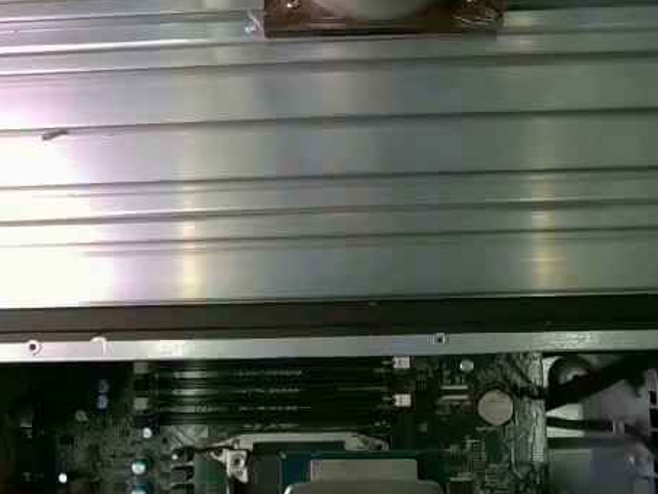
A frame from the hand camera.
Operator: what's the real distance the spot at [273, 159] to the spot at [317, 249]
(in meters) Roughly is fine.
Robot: Approx. 0.07 meters
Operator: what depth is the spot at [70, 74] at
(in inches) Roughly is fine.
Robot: Approx. 16 inches
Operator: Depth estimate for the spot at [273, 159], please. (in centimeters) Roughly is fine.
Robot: Approx. 39 centimeters
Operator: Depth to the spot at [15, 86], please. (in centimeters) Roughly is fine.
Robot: Approx. 40 centimeters
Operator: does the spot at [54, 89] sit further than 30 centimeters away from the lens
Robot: Yes
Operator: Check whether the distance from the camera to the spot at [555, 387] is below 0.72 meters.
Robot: Yes
